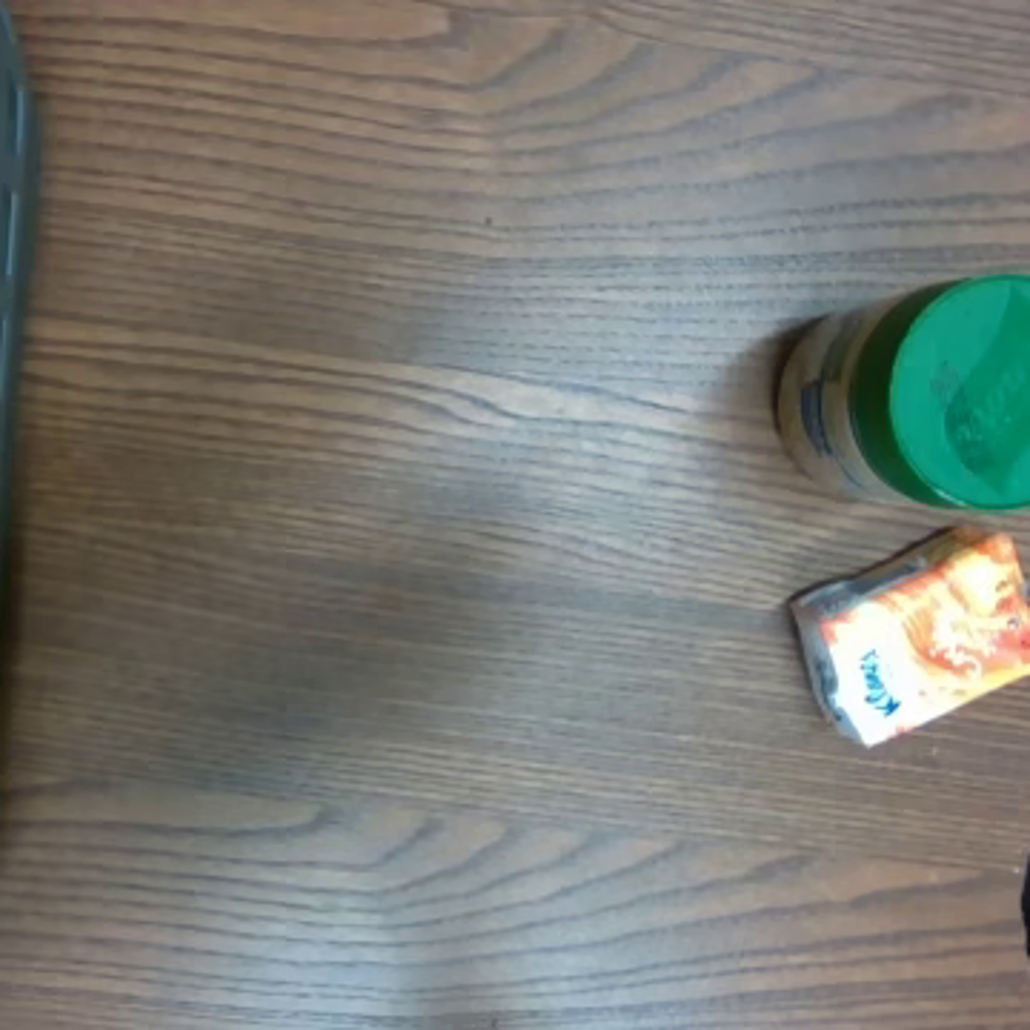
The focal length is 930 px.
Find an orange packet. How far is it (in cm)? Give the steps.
Pixel: (916, 630)
Opposite edges: (813, 680), (1023, 590)
Apparent span = √((1023 − 813)² + (680 − 590)²) = 228 px
Actual span ≈ 7.7 cm
Distance from the camera = focal length × actual span ÷ apparent span = 930 × 7.7 ÷ 228 = 31.4 cm
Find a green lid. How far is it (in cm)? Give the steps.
Pixel: (979, 376)
Opposite edges: (982, 278), (982, 507)
Apparent span = 507 − 278 = 229 px
Actual span ≈ 5.9 cm
Distance from the camera = focal length × actual span ÷ apparent span = 930 × 5.9 ÷ 229 = 24.0 cm
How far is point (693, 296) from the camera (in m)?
0.33
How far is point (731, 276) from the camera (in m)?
0.33
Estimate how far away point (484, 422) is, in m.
0.33
